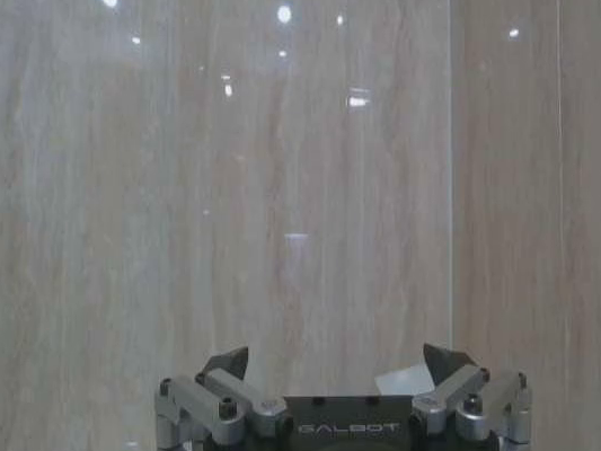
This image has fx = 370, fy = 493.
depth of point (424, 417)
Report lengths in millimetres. 124
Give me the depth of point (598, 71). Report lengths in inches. 12.8
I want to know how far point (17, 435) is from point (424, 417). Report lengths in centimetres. 63.0
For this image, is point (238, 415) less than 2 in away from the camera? No
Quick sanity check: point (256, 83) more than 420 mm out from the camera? Yes
